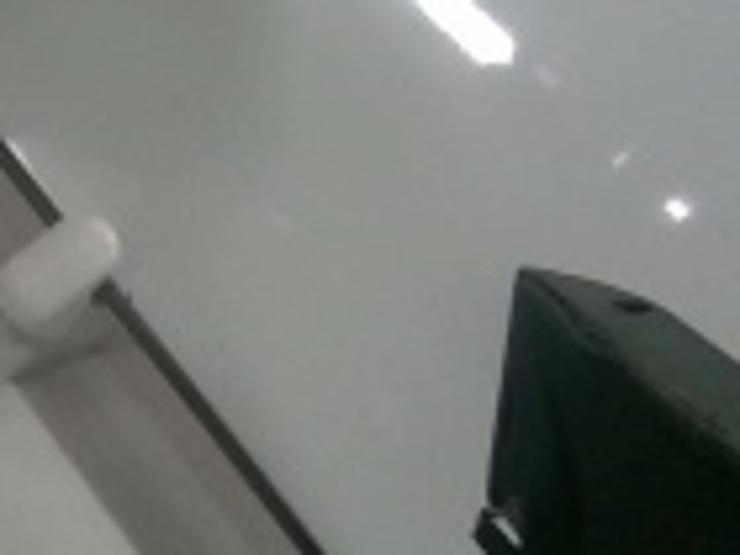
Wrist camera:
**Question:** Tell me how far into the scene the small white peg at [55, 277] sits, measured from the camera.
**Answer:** 184 mm

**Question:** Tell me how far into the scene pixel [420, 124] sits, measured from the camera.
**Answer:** 194 mm

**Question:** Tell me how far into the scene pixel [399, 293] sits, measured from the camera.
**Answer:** 188 mm

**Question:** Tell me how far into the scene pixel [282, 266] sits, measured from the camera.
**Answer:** 190 mm

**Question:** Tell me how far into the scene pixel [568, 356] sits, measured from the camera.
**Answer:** 96 mm

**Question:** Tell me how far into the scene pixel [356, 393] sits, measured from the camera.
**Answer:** 185 mm

